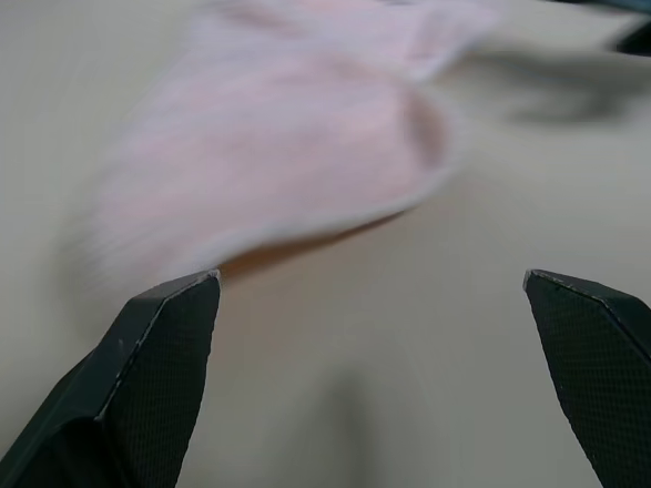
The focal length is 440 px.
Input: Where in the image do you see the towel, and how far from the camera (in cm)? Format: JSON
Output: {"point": [278, 146], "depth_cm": 22.1}
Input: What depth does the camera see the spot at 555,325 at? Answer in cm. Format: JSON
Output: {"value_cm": 8.8}
